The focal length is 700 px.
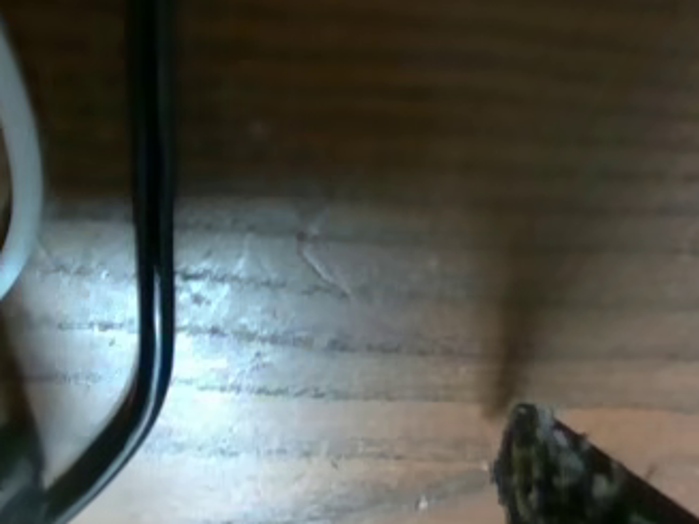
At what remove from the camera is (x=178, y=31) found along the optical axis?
0.225ft

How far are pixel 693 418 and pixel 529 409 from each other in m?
0.030

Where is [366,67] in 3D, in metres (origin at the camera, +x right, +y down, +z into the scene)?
(0.002, -0.021, 0.075)

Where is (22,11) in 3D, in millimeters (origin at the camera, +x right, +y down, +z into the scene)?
(-32, -25, 64)

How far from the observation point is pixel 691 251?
9.9cm

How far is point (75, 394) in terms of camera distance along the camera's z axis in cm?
9.1

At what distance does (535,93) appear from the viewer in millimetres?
81

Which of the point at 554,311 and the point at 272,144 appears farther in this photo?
the point at 554,311

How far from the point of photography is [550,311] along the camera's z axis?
10.0 centimetres

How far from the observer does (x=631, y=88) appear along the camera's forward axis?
0.084 metres

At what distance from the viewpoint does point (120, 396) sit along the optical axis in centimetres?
9.3

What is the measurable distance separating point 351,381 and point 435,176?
1.29 inches

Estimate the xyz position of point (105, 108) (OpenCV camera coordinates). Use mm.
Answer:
(-26, -16, 71)

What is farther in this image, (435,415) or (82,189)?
(435,415)

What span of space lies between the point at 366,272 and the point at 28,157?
0.142ft

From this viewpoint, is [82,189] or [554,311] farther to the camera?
[554,311]

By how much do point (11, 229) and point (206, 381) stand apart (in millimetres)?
33

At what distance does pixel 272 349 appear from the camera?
3.69 inches

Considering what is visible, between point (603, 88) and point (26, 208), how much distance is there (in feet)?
0.221

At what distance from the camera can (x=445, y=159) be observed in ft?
0.274

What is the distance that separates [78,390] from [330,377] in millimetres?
35
